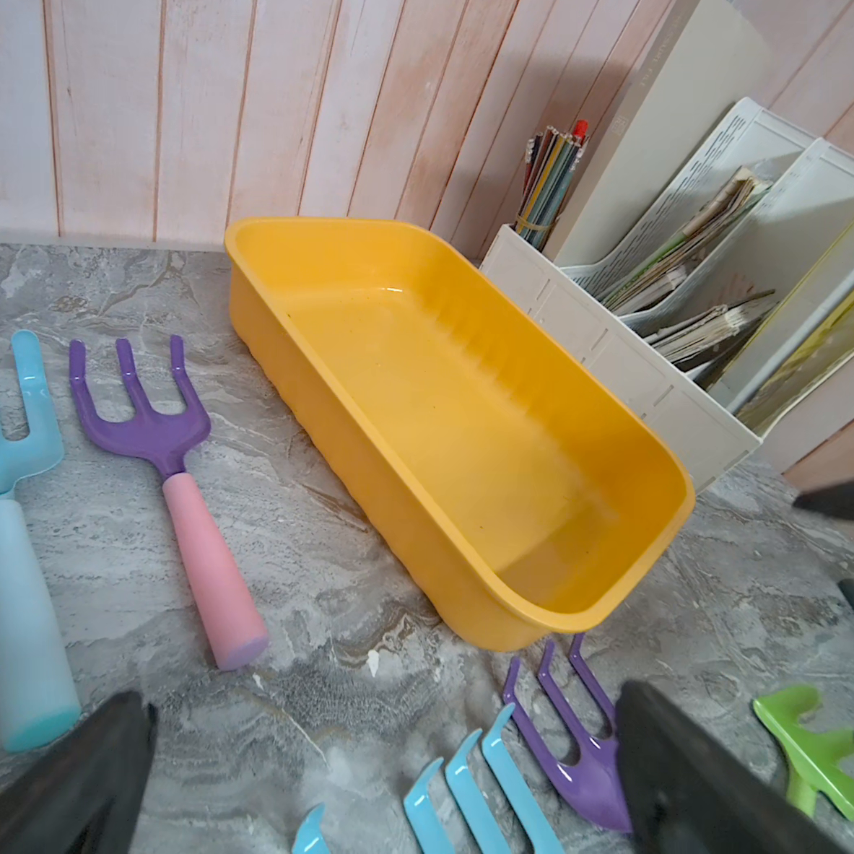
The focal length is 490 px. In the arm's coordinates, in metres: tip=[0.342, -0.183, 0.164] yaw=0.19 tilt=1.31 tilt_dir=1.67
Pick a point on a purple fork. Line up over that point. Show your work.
Purple fork: pixel (154, 437)
Going straight down, the gripper lands at: (252, 850)
Gap right in the picture ≈ -0.095 m
Gap up in the picture ≈ 0.178 m
Picture right, in the arm's axes = (cos(yaw), sin(yaw)) = (cos(0.19), sin(0.19)) = (0.982, 0.189)
Picture up, in the arm's axes = (-sin(yaw), cos(yaw)) = (-0.189, 0.982)
Move = gap right × picture right + gap up × picture up = -0.095 × (0.982, 0.189) + 0.178 × (-0.189, 0.982) = (-0.127, 0.157) m
New position = tip + move = (0.342, -0.183) + (-0.127, 0.157) = (0.215, -0.026) m
Length of the move = √((-0.127)² + 0.157²) = 0.202 m
Lined up to begin with (within 0.02 m)? 0.202 ≥ 0.02, so no
